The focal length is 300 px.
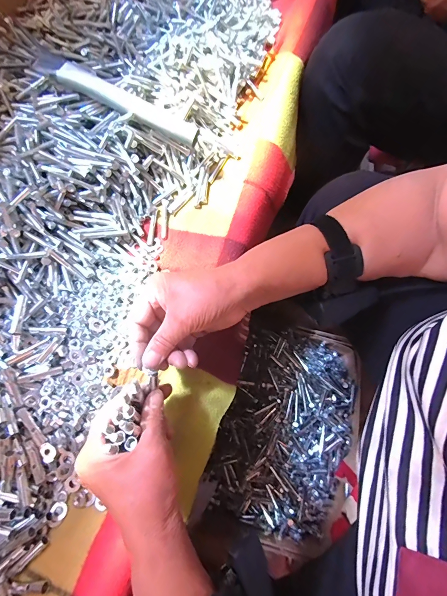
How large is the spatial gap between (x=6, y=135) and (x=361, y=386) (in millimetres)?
716

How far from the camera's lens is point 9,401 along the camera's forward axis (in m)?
0.323

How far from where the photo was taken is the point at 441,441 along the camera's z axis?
219 millimetres

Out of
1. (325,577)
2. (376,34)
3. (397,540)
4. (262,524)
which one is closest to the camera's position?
(397,540)

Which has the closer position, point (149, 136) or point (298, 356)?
point (149, 136)

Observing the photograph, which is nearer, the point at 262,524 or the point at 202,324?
the point at 202,324

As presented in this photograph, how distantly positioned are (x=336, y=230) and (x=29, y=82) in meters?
0.447

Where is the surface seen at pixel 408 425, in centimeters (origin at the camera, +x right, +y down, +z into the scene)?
(16.1, 11.2, 25.9)

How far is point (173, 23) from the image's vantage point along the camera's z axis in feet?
1.577

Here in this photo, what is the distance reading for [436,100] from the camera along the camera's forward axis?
463mm

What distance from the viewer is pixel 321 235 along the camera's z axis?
0.942 ft

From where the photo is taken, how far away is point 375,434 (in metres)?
0.295

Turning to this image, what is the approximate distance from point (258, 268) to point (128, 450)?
0.190 m

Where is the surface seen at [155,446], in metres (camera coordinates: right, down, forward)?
(-0.057, 0.124, 0.248)

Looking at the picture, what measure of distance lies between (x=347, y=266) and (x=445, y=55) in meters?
0.436

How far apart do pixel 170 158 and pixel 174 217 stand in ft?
0.278

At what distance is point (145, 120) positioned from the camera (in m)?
0.377

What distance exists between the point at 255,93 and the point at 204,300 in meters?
0.408

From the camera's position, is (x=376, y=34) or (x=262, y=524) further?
(x=262, y=524)

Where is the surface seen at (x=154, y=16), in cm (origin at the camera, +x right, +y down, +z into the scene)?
(-11.5, -47.4, 50.0)

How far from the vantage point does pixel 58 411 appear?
0.332m

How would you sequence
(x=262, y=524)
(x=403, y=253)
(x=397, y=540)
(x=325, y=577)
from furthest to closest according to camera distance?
(x=262, y=524) → (x=325, y=577) → (x=403, y=253) → (x=397, y=540)

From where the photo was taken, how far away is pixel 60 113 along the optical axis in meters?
0.382
